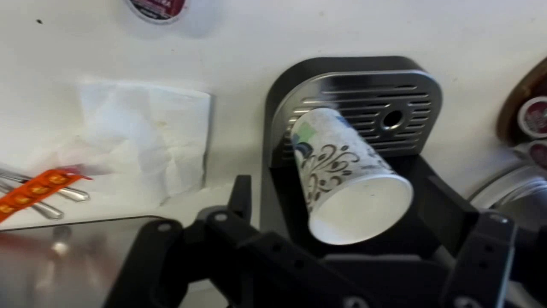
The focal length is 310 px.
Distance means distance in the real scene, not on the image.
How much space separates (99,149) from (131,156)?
0.033 meters

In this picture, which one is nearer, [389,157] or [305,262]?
[305,262]

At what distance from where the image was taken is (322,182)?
249 millimetres

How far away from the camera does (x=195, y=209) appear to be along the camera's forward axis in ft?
1.450

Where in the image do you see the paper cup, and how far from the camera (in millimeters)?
(341,171), 243 millimeters

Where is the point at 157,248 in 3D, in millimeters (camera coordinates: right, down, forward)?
(-37, 29, 97)

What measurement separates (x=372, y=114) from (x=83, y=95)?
293mm

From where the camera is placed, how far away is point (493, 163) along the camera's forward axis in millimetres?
538

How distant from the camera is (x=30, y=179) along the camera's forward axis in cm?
34.6

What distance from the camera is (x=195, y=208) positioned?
441mm

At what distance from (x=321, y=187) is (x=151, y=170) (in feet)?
0.718

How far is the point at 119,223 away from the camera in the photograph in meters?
0.418

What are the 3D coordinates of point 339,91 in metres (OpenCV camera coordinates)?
(0.064, -0.064, 0.316)

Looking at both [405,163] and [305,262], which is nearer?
[305,262]

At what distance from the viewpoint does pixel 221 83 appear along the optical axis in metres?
0.324

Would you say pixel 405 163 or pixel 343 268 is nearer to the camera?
pixel 343 268

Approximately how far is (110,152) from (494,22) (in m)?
0.447

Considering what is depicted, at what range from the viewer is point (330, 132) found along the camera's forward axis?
0.284 m
